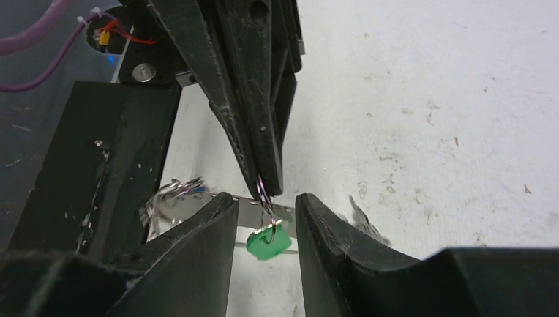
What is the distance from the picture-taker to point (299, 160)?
37.1 cm

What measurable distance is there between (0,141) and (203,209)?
1.272ft

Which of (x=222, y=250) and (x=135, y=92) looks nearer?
(x=222, y=250)

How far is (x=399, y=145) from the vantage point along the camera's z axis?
0.386 m

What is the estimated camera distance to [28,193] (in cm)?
33.5

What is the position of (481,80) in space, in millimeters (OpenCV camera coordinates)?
(275, -107, 438)

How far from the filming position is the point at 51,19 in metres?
0.439

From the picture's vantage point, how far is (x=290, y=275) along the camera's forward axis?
31.5cm

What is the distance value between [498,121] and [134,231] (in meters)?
0.457

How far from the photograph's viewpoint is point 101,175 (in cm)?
34.8

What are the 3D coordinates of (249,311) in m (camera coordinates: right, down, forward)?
(-0.029, 0.146, 0.299)

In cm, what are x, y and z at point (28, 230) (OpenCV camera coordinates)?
(-26.1, 7.5, 31.8)

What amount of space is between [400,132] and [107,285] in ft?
1.297

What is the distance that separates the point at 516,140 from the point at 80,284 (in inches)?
19.03

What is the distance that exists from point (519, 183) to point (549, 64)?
0.689 ft

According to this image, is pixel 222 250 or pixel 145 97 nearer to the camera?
pixel 222 250

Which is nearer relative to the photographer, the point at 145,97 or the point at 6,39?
the point at 145,97

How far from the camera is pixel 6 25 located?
43.5cm

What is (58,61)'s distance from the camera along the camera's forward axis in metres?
0.407

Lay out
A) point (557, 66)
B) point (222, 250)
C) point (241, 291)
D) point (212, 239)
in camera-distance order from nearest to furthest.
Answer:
point (212, 239), point (222, 250), point (241, 291), point (557, 66)

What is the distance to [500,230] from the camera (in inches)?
13.67

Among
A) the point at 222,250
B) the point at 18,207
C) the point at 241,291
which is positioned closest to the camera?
the point at 222,250

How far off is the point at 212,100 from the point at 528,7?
1.967 feet
